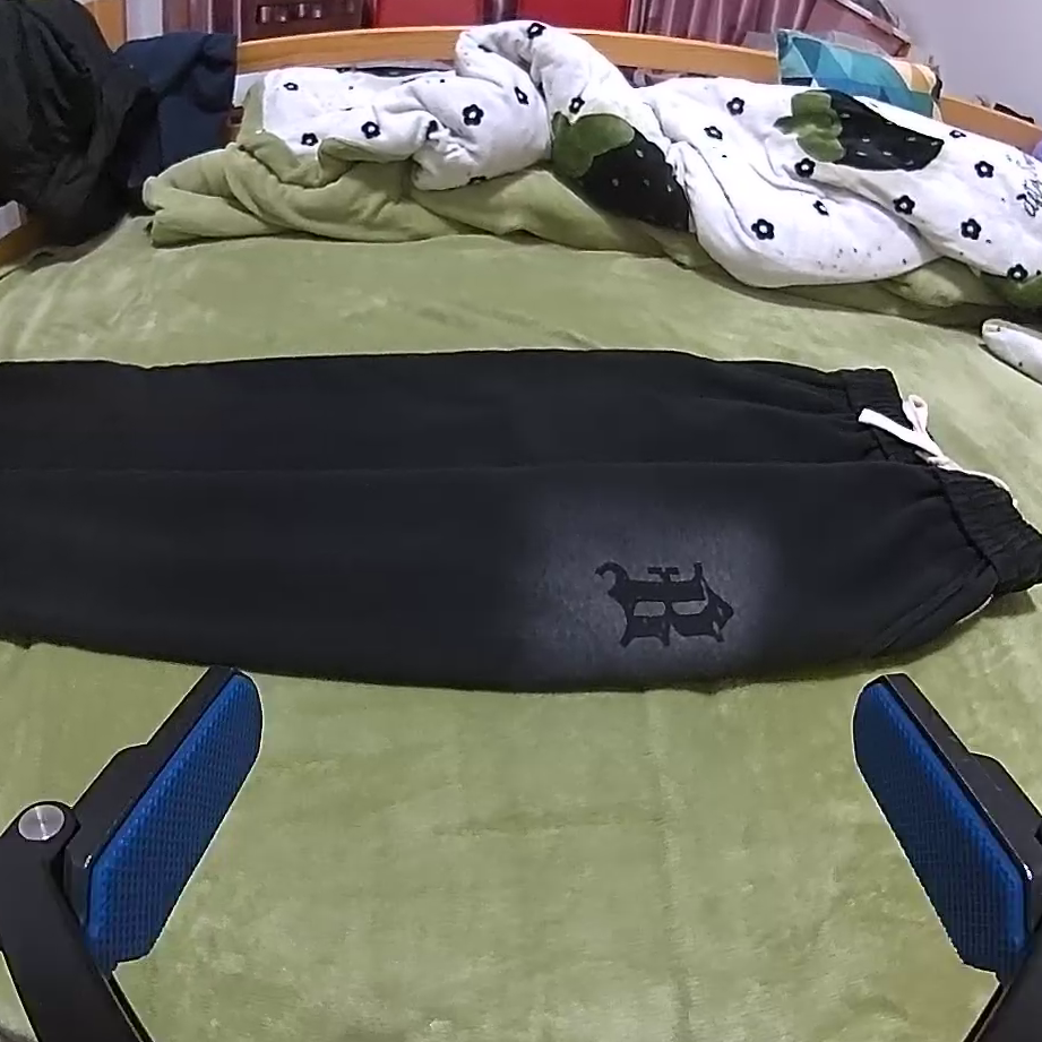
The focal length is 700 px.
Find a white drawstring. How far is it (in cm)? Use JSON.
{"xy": [914, 431], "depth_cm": 49.0}
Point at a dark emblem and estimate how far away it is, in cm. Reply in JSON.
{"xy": [665, 606], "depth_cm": 36.5}
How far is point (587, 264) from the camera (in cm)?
78.2
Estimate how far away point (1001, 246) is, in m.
0.68
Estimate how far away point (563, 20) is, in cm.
189.7
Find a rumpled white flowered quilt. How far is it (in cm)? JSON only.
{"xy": [829, 182], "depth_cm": 74.2}
